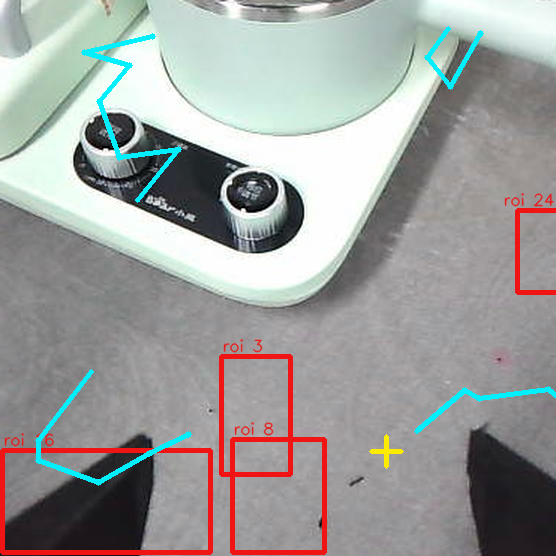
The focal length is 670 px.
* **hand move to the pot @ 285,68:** 0.012 metres left, 0.055 metres up, 0.251 metres forward.
